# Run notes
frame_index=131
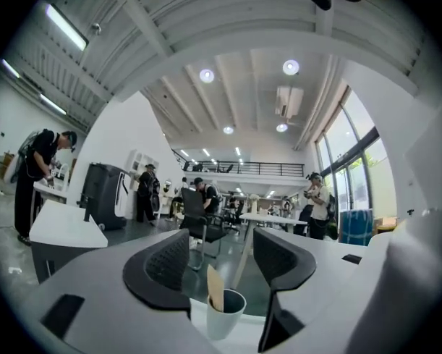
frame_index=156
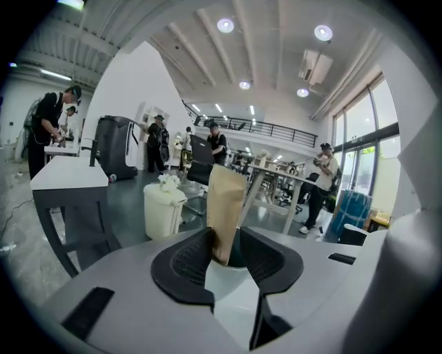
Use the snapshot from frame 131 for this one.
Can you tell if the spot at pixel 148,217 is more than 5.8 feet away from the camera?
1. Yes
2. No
1
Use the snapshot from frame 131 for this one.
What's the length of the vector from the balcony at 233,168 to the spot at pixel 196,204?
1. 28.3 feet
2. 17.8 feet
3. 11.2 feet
2
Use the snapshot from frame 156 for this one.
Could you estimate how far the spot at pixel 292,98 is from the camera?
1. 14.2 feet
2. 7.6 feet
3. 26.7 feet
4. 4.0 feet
1
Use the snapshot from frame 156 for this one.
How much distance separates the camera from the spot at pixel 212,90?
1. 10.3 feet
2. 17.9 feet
2
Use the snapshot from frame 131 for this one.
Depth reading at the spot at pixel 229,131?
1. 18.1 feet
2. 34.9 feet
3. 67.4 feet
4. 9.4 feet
1
